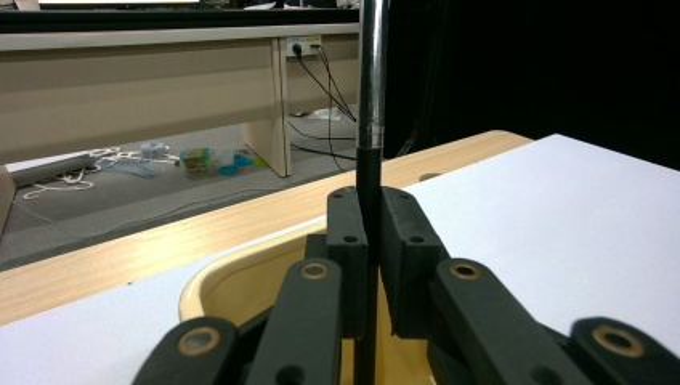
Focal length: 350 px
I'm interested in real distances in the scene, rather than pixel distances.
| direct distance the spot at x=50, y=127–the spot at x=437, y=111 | 141 cm. |
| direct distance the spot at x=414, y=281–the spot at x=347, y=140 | 217 cm. |
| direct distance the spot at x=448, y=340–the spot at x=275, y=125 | 170 cm. |
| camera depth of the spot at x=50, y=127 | 119 cm. |
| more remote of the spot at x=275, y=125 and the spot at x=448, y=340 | The spot at x=275, y=125. |
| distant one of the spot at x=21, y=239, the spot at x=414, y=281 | The spot at x=21, y=239. |
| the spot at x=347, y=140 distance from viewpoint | 222 cm. |
